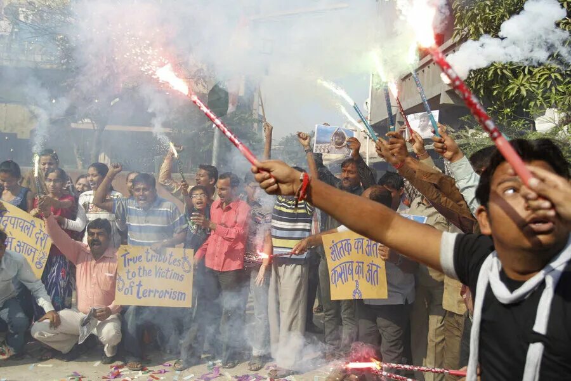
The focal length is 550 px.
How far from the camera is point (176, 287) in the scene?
573 centimetres

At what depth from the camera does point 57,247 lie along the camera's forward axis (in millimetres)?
5941

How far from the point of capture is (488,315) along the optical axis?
166 cm

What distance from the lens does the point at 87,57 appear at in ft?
33.5

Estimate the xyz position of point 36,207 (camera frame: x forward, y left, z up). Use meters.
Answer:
(6.54, 2.95, -0.20)

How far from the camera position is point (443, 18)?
9211 mm

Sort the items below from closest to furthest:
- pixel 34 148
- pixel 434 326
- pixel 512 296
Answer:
pixel 512 296, pixel 434 326, pixel 34 148

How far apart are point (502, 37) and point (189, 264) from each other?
378cm

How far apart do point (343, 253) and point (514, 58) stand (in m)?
2.33

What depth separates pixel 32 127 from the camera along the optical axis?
18266mm

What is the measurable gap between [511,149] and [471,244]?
0.51m

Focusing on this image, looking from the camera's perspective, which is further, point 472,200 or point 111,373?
point 111,373

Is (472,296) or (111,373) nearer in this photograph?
(472,296)

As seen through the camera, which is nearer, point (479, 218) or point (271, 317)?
point (479, 218)

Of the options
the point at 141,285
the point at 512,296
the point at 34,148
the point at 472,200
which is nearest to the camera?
the point at 512,296

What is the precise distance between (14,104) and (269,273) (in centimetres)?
1503

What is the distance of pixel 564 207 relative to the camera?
141cm

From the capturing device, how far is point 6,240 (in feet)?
19.4

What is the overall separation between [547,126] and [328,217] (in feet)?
8.00

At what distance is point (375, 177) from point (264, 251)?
1634mm

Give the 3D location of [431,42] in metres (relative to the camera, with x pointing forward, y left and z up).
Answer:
(1.88, -0.50, 0.50)

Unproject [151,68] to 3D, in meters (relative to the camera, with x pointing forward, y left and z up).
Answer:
(9.05, 2.20, 2.00)

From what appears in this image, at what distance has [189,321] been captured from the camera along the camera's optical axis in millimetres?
5961
